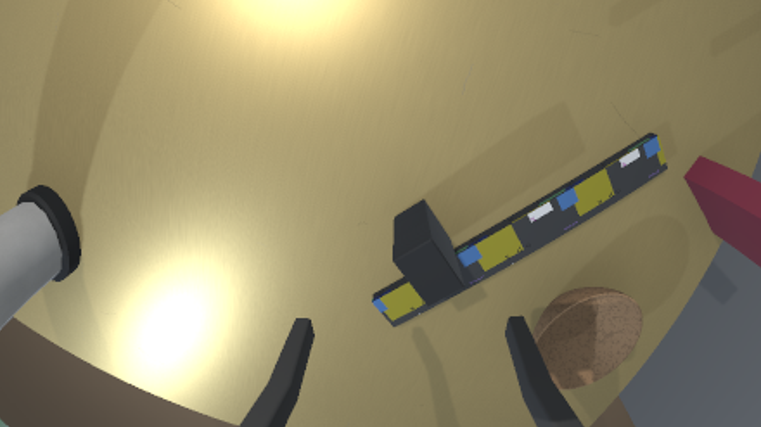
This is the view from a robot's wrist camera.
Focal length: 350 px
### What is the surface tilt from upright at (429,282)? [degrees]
90 degrees

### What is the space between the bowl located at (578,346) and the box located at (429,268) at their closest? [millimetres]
73 mm

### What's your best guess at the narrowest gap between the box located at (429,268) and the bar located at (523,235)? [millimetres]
7 mm

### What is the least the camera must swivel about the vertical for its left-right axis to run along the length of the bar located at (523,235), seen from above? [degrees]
35 degrees

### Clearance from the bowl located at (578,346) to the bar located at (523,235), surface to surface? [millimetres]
38 mm

